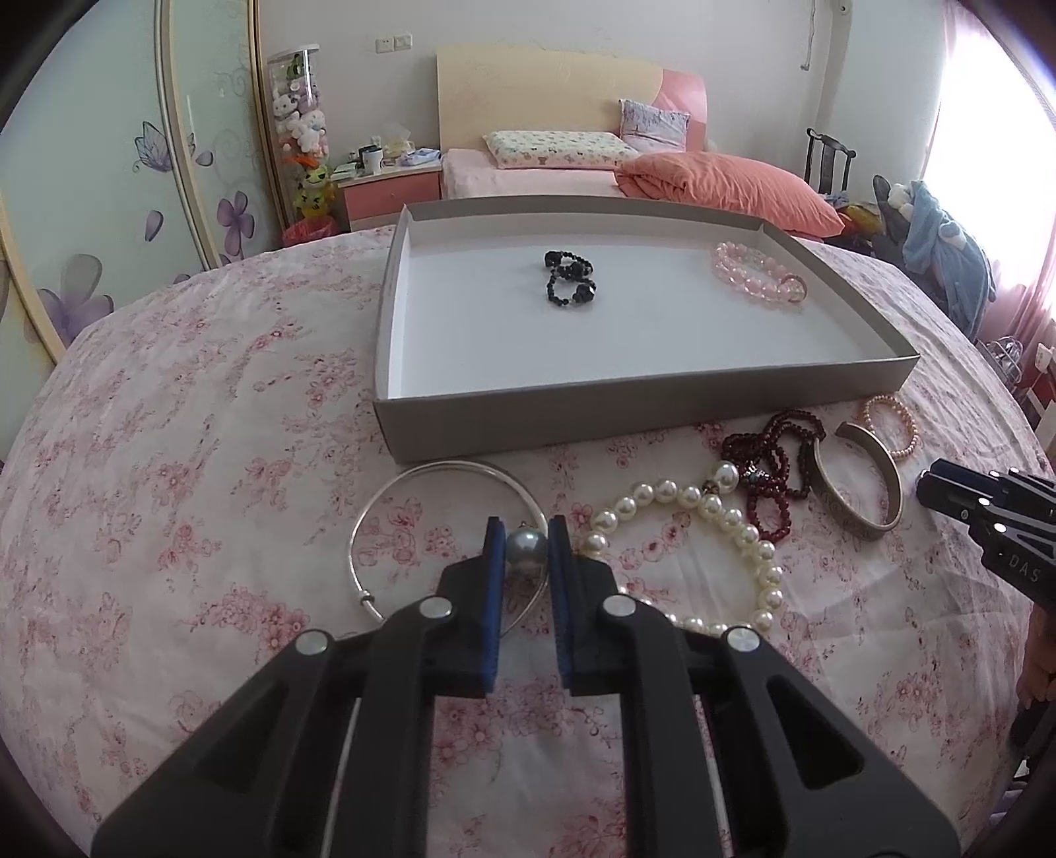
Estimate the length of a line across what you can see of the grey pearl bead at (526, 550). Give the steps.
Physical span ≈ 1.6 cm
Edges: (526, 525), (526, 574)
Span in pixels = 574 − 525 = 49 px
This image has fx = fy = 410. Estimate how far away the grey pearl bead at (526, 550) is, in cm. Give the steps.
Distance from the camera = focal length × physical span ÷ span in pixels = 410 × 1.6 ÷ 49 = 13.4 cm
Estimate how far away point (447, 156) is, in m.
1.55
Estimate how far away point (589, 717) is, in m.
0.10
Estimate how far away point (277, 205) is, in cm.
156.8
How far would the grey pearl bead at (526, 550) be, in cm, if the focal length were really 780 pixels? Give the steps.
Distance from the camera = focal length × physical span ÷ span in pixels = 780 × 1.6 ÷ 49 = 25.5 cm
